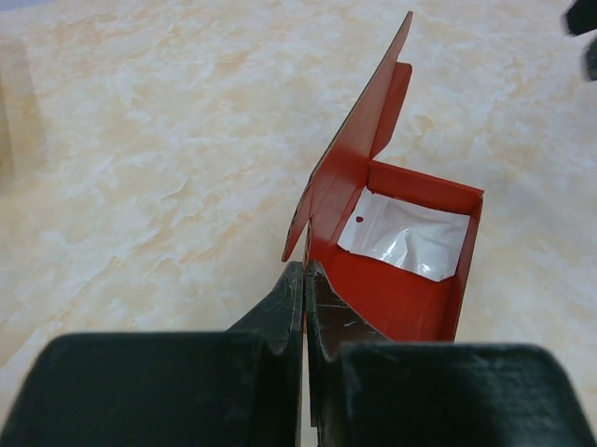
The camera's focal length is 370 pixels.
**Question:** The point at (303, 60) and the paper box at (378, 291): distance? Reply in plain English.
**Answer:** It comes to 26.5 cm.

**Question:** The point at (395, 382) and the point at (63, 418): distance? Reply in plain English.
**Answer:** It comes to 2.8 cm.

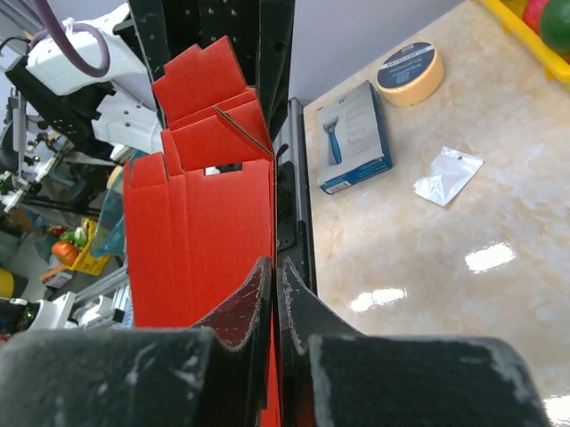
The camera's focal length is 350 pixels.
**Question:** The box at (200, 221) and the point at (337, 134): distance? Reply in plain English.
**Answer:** It comes to 44.9 cm.

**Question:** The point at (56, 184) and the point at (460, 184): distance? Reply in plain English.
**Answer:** It comes to 393.9 cm.

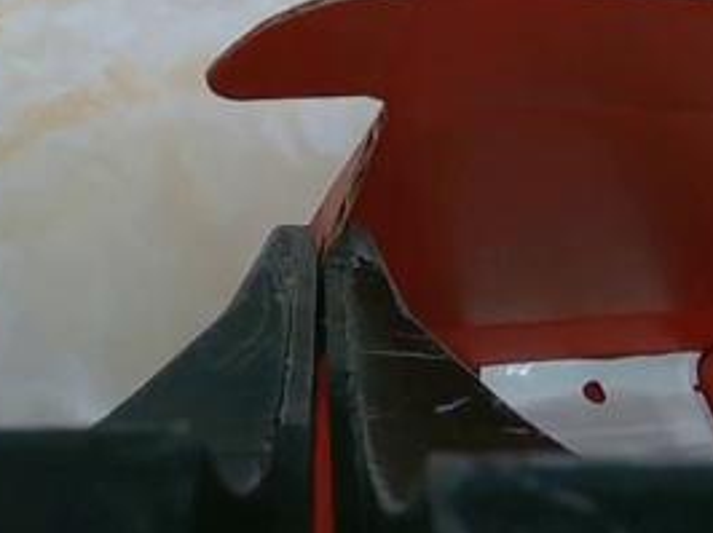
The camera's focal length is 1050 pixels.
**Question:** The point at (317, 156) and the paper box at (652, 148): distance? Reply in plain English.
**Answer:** It comes to 10.6 cm.

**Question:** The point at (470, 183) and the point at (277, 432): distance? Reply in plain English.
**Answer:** It comes to 8.7 cm.

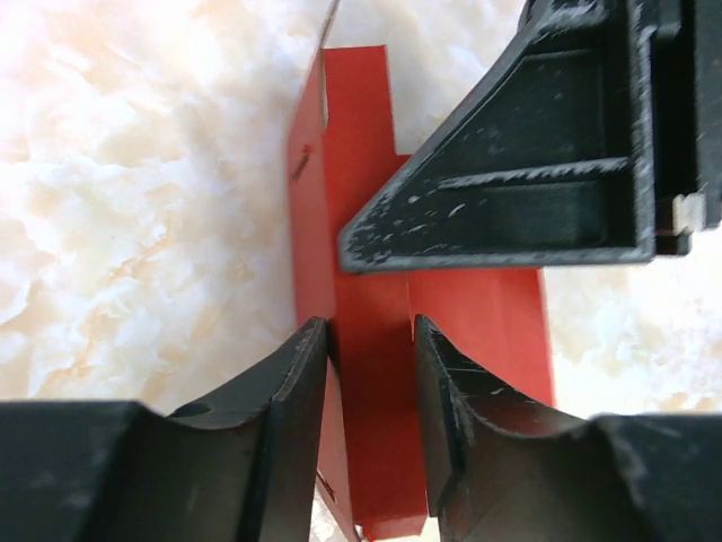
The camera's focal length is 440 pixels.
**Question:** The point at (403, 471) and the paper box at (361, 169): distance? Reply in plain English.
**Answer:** It comes to 9.4 cm.

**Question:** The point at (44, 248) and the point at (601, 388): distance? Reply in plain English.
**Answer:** It comes to 30.4 cm.

